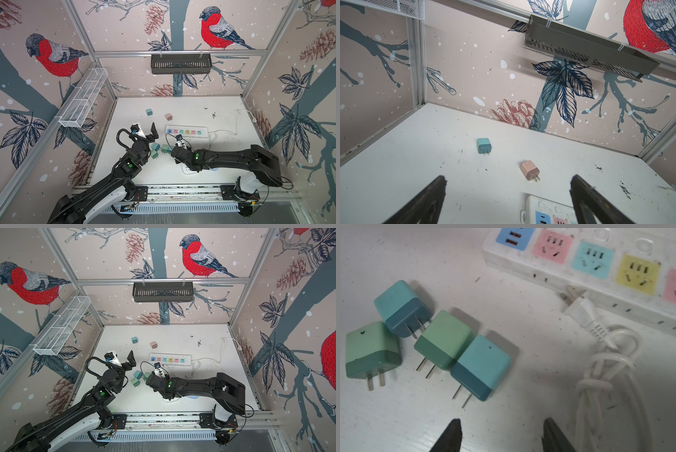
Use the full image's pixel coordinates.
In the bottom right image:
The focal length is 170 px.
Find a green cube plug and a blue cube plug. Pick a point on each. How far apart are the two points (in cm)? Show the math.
Green cube plug: at (444, 337), depth: about 16.3 cm
Blue cube plug: at (483, 364), depth: about 15.2 cm
Difference across the image: about 4.4 cm
Depth difference = 16.3 - 15.2 = 1.1 cm
Distance = sqrt(difference across the image^2 + depth difference^2) = sqrt(4.4^2 + 1.1^2) = 4.5 cm
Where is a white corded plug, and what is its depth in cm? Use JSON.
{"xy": [579, 306], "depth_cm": 16.3}
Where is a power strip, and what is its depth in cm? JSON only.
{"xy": [640, 312], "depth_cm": 16.2}
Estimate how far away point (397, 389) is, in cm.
17.9
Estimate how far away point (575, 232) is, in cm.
18.0
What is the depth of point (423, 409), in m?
0.171
